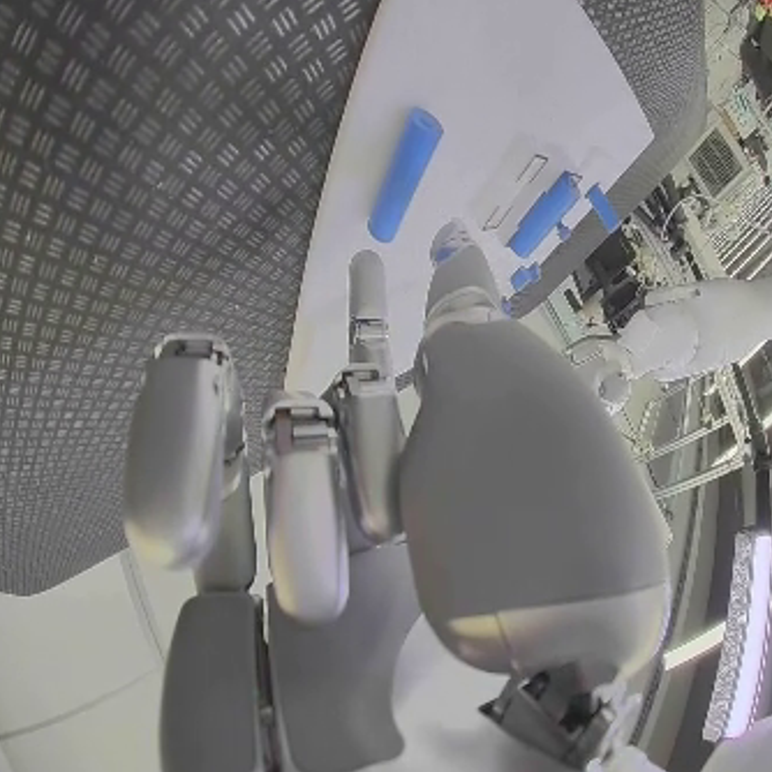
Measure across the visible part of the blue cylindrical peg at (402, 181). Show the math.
True span ≈ 5.2 cm
Edges: (379, 242), (428, 114)
Span in pixels = √((428 − 379)² + (242 − 114)²) = 137 px
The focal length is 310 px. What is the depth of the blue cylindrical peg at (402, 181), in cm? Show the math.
Distance = focal length × true span / span in pixels = 310 × 5.2 / 137 = 11.8 cm
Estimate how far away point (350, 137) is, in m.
0.103
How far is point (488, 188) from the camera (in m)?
0.181
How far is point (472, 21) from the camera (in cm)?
8.6
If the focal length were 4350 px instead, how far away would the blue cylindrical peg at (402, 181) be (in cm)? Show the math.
Distance = focal length × true span / span in pixels = 4350 × 5.2 / 137 = 165.1 cm
